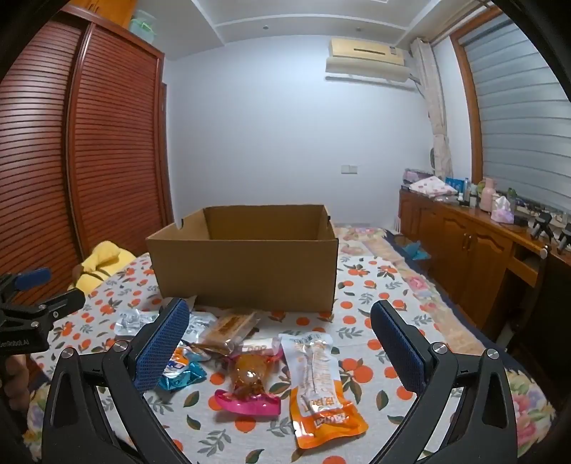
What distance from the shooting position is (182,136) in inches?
80.76

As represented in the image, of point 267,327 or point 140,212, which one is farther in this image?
point 140,212

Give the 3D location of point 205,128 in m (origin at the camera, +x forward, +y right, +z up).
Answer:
(2.014, -0.775, 1.137)

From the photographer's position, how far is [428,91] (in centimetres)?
139.4

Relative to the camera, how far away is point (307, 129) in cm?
196.5

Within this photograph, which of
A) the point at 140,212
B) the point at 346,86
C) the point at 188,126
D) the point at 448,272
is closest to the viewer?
the point at 140,212

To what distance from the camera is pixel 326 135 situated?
6.462 feet

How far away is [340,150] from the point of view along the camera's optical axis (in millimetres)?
2005

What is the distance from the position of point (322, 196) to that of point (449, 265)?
1.371 m

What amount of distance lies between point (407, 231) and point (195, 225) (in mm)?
2096

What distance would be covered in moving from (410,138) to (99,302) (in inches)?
103.36

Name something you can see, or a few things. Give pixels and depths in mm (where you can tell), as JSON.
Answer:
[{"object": "orange packet", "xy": [321, 389], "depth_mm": 176}, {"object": "clear biscuit packet", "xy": [228, 328]}, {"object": "pink-edged packet", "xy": [250, 389], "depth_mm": 172}, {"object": "open cardboard box", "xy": [246, 268], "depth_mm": 306}, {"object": "wooden sideboard", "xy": [482, 257]}]

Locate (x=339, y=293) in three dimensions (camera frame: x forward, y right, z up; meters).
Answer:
(0.370, 0.105, -0.100)

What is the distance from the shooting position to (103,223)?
2.553ft

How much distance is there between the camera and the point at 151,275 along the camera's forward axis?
0.449 metres

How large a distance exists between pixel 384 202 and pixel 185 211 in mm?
2199

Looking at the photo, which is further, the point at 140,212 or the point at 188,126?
the point at 188,126

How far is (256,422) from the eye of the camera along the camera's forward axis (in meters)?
0.156
